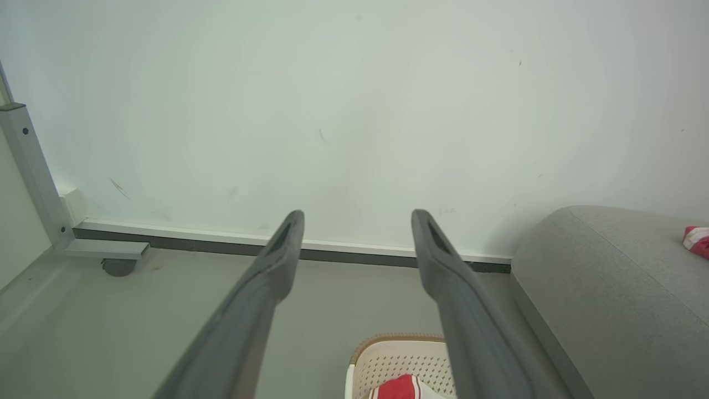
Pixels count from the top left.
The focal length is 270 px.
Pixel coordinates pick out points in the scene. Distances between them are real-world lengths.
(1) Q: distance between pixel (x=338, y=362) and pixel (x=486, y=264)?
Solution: 55.2 cm
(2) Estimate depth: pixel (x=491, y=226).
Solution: 77.6 cm
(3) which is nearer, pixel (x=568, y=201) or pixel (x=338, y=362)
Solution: pixel (x=338, y=362)
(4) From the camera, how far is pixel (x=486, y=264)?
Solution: 84.1 cm
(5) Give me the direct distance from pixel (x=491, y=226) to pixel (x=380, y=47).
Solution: 56.0 cm
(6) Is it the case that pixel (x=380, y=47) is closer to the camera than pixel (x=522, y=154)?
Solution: yes
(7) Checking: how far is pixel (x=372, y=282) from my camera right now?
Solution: 75.3 cm
